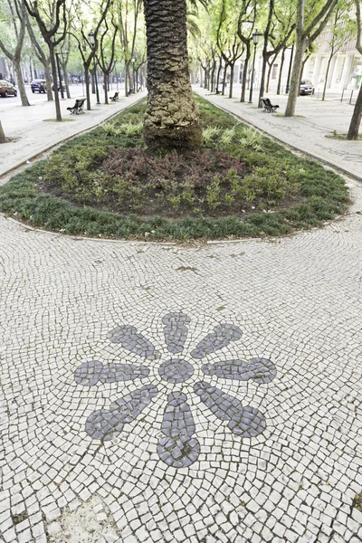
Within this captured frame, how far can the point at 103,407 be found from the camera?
2.50m

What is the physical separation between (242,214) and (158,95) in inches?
137

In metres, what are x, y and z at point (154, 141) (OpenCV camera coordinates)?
(-0.59, -2.85, 8.05)

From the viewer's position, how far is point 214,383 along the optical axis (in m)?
2.70

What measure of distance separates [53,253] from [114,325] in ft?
6.52

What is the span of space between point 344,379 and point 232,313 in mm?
1159

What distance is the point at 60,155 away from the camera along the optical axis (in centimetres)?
936

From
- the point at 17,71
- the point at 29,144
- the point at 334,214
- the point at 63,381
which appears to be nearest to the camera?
the point at 63,381

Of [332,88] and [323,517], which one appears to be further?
[332,88]

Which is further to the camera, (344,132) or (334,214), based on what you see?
(344,132)

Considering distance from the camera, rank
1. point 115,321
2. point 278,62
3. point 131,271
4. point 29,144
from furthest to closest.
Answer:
point 278,62 > point 29,144 > point 131,271 > point 115,321

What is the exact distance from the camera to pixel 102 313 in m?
3.56

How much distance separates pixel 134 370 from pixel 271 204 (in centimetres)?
448

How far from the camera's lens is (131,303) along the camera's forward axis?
12.2 feet

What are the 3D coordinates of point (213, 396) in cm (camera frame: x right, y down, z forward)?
(23, 88, 258)

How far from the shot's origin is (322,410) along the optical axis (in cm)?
250

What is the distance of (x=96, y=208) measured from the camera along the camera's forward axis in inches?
242

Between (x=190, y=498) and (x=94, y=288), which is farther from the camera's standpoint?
(x=94, y=288)

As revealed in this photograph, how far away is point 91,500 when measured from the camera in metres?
1.95

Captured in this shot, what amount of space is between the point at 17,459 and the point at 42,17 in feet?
106

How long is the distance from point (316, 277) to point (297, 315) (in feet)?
3.12

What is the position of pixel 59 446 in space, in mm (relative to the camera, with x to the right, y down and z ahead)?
(-742, 1067, 2234)

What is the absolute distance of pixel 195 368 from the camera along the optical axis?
284 cm
